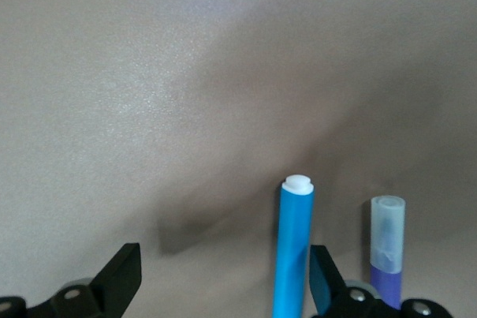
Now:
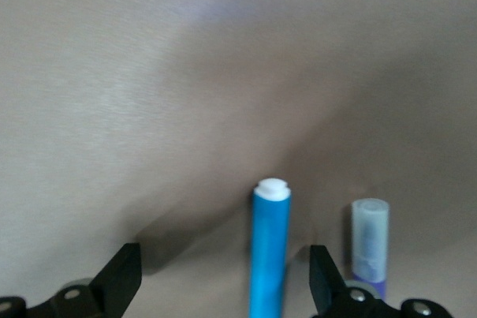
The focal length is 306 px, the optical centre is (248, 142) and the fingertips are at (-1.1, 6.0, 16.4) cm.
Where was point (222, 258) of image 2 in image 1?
[249, 247]
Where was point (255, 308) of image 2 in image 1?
[280, 294]
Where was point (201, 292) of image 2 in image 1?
[227, 279]
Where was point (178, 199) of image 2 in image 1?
[210, 193]
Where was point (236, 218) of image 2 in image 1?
[264, 210]
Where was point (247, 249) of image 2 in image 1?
[274, 240]
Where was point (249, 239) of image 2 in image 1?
[275, 230]
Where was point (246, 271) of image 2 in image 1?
[271, 261]
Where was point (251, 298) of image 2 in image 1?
[275, 286]
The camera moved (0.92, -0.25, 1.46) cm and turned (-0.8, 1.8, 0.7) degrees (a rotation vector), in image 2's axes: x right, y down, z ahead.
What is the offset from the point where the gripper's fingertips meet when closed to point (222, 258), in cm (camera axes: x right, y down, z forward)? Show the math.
In image 1: (249, 247)
Lens distortion: small
Corrected for the turn = (249, 247) rotated by (0.8, -1.8, -0.7) degrees = (241, 242)
Disparity in x = 241 − 222 = 19 px
Pixels from centre = 241 − 248 = -7 px
Depth = (focal length × move right − pixels from centre × move ahead) / disparity = (306 × 0.92 − (-7) × 1.46) / 19 = (281.52 − (-10.22)) / 19 = 291.74 / 19 = 15.4 cm
Right of the camera = (x − centre x) × depth / focal length = (222 − 248) × 15.4 / 306 = -1.3 cm
Down from the camera = (y − centre y) × depth / focal length = (258 − 142) × 15.4 / 306 = 5.8 cm
From the fingertips = (right, down, depth) − fingertips = (-1.3, 5.8, 15.4) − (-1.1, 6.0, 16.4) = (-0.2, -0.2, -1.0) cm
Between the fingers? yes
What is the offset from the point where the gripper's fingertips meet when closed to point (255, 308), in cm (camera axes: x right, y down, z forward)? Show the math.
In image 1: (280, 294)
Lens distortion: small
Corrected for the turn = (280, 294) rotated by (0.8, -1.8, -0.7) degrees = (272, 288)
Disparity in y = 288 − 308 = -20 px
Pixels from centre = 288 − 142 = 146 px
Depth = (focal length × move down − pixels from centre × move ahead) / disparity = (306 × (-0.25) − 146 × 1.46) / (-20) = (-76.5 − 213.16) / (-20) = -289.66 / (-20) = 14.5 cm
Right of the camera = (x − centre x) × depth / focal length = (255 − 248) × 14.5 / 306 = 0.3 cm
Down from the camera = (y − centre y) × depth / focal length = (308 − 142) × 14.5 / 306 = 7.9 cm
From the fingertips = (right, down, depth) − fingertips = (0.3, 7.9, 14.5) − (-1.1, 6.0, 16.4) = (1.4, 1.9, -1.9) cm
Between the fingers? maybe
